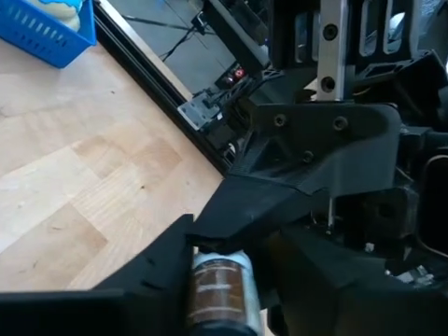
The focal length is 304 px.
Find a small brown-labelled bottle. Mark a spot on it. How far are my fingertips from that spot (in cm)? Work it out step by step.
Where the fingertips would meet: pixel (228, 224), depth ≈ 11.0 cm
Small brown-labelled bottle: pixel (220, 286), depth ≈ 7.2 cm
Forward = object depth − fingertip depth = 7.2 − 11.0 = -3.8 cm
Right of the fingertips ≈ -0.5 cm
Down from the fingertips ≈ 0.8 cm
Distance = √(forward² + right² + down²) = √((-3.8)² + (-0.5)² + 0.8²) = 3.9 cm
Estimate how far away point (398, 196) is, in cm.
12.6
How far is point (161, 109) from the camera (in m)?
0.496
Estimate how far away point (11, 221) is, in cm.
21.0
